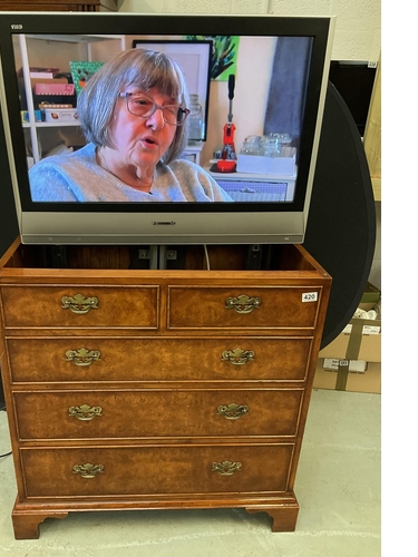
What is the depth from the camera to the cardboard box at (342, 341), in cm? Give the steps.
Edge pixels: (319, 352), (381, 352)
Physical size across the line of sight ≈ 26.4 cm
Size in the image = 381 - 319 = 62 px
Focal length ≈ 470 px
Depth = focal length × physical size / size in the image = 470 × 26.4 / 62 = 200.1 cm
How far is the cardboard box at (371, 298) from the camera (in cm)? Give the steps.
Edge pixels: (372, 284), (362, 309)
Physical size across the line of sight ≈ 11.9 cm
Size in the image = √((372 - 362)² + (309 - 284)²) = 27 px
Depth = focal length × physical size / size in the image = 470 × 11.9 / 27 = 207.1 cm
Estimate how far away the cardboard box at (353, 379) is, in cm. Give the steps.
Edge pixels: (315, 373), (381, 378)
Physical size across the line of sight ≈ 29.7 cm
Size in the image = √((381 - 315)² + (378 - 373)²) = 66 px
Depth = focal length × physical size / size in the image = 470 × 29.7 / 66 = 211.5 cm
